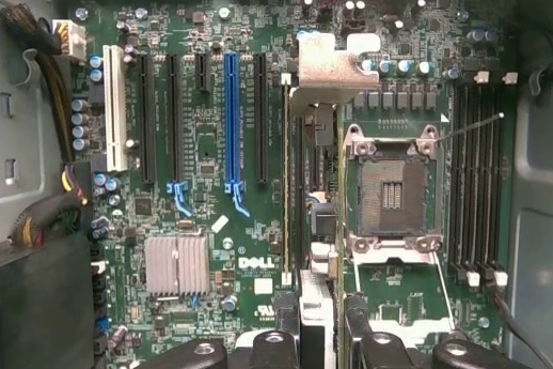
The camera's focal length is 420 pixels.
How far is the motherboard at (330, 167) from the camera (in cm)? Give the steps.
Real size ≈ 30.6 cm
Edges: (93, 187), (511, 153)
Apparent size = √((511 - 93)² + (187 - 153)²) = 419 px
Depth = focal length · real size / apparent size = 420 · 30.6 / 419 = 30.7 cm
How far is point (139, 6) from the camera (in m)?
0.294
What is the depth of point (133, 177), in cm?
30.4
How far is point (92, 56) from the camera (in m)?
0.294
